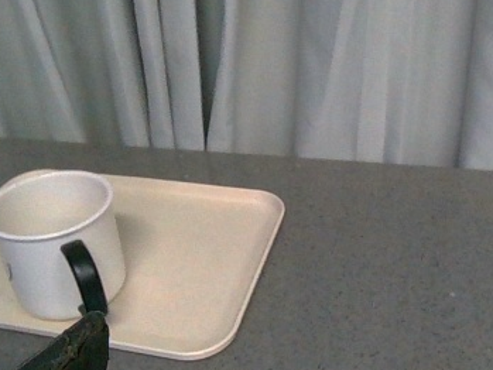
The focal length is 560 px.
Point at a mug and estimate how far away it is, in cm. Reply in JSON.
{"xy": [43, 261], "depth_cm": 40.6}
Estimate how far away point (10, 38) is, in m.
0.681
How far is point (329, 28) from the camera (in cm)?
56.7
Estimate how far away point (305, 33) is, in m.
0.588
